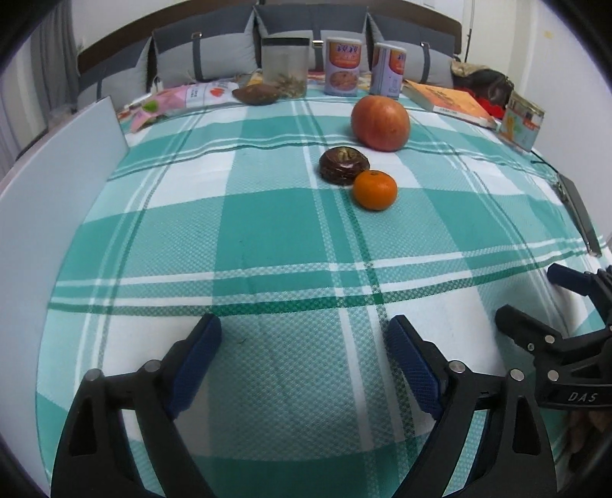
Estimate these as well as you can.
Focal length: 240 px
At which pixel can you see the green-and-white checked tablecloth, and how far away, in centimeters?
Answer:
(268,238), 15.2 cm
Which is further into the scene, pixel (140,94) or pixel (397,419)?
Answer:
Pixel (140,94)
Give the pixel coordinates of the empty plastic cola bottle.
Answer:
No empty plastic cola bottle in this image
